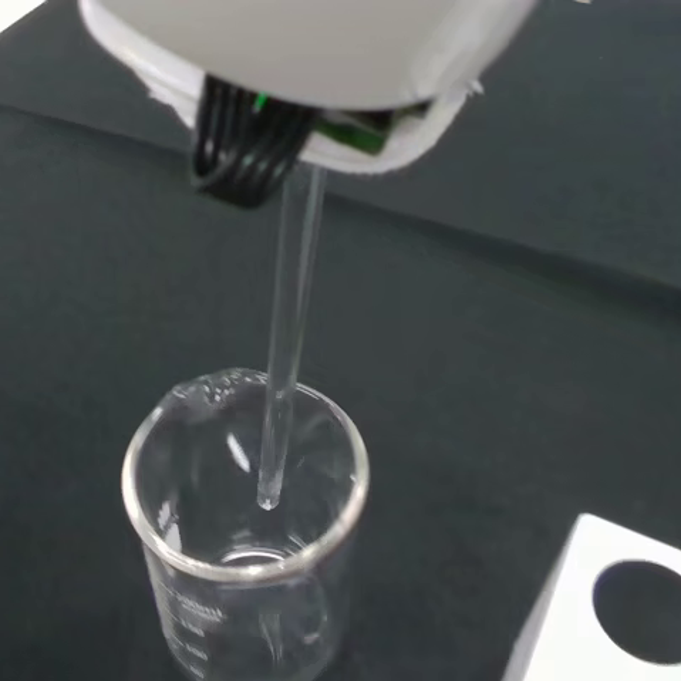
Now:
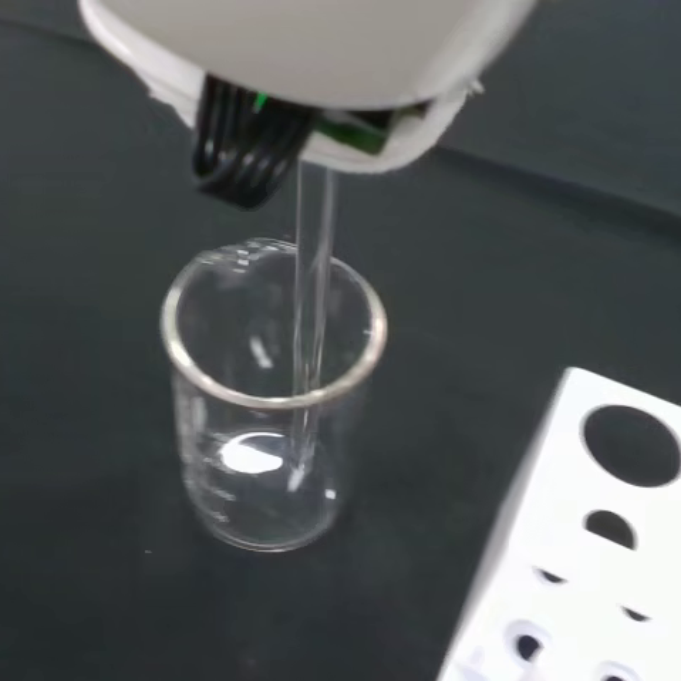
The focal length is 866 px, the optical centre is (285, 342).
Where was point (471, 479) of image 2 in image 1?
[482, 614]
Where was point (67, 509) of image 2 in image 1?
[38, 655]
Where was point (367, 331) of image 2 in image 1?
[352, 477]
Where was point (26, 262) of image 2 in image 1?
[11, 368]
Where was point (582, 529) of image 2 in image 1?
out of view
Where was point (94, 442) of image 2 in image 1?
[71, 575]
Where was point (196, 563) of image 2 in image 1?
out of view
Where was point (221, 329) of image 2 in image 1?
[194, 466]
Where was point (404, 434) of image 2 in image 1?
[408, 560]
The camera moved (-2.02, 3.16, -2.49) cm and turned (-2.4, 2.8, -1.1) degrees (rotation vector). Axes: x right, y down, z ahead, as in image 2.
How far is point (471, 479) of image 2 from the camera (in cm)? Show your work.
Match in image 1: (482, 614)
Lens distortion: small
With the camera's turn undone = (482, 614) rotated by (2.4, -2.8, 1.1) degrees = (431, 575)
Parallax in y = 575 - 479 = 96 px
Pixels from centre = 575 - 342 = 233 px
Depth = (focal length * move down - pixels from centre * move ahead) / parallax = (866 * 3.16 - 233 * (-2.49)) / 96 = (2736.56 - (-580.17)) / 96 = 3316.73 / 96 = 34.5 cm
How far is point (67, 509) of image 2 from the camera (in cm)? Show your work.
Match in image 1: (38, 655)
Lens distortion: small
With the camera's turn undone = (38, 655) rotated by (2.4, -2.8, 1.1) degrees = (-10, 614)
Parallax in y = 614 - 509 = 105 px
Pixels from centre = 614 - 342 = 272 px
Depth = (focal length * move down - pixels from centre * move ahead) / parallax = (866 * 3.16 - 272 * (-2.49)) / 105 = (2736.56 - (-677.28)) / 105 = 3413.84 / 105 = 32.5 cm
